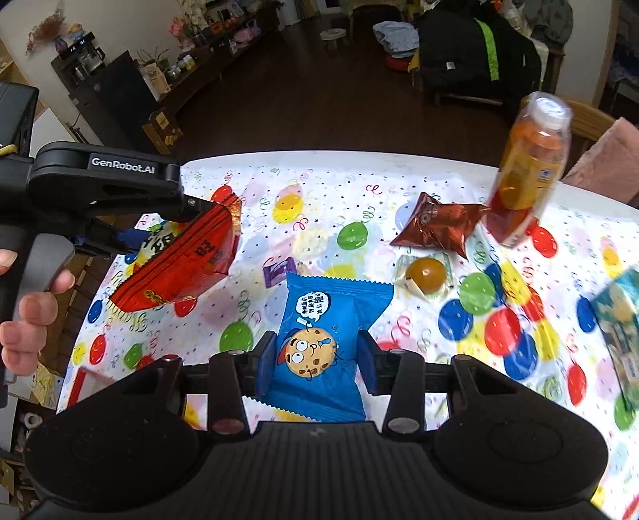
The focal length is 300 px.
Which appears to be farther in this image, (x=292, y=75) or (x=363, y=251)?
(x=292, y=75)

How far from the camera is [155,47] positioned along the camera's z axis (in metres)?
1.94

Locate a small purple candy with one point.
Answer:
[279,272]

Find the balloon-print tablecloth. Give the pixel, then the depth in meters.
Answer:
(319, 223), 0.394 meters

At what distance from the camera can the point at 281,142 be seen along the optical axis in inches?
66.97

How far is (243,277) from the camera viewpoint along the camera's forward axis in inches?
14.94

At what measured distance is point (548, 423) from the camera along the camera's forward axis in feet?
0.15

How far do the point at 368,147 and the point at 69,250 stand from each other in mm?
1570

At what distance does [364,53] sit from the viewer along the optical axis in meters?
2.21

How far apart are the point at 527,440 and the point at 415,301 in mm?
277

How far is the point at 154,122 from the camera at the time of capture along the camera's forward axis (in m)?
1.82

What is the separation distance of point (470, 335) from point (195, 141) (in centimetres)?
225.0

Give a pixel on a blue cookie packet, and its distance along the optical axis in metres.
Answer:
[319,340], 0.131 metres

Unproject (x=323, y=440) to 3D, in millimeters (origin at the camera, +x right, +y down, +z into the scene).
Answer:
(1, 35, 53)

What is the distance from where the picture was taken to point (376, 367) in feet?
0.33

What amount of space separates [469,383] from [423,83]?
1.89 metres

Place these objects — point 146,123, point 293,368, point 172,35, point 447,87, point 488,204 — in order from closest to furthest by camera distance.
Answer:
point 293,368
point 488,204
point 447,87
point 146,123
point 172,35

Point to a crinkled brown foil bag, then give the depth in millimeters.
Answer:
[435, 228], 304 millimeters

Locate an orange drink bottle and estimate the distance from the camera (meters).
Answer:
(526, 168), 0.221 meters

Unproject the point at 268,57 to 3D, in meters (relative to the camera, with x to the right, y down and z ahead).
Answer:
(-0.512, -2.256, 2.625)

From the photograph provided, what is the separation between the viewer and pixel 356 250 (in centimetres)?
36.1

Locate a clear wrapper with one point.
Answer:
[425,274]

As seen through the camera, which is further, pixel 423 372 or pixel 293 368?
pixel 293 368
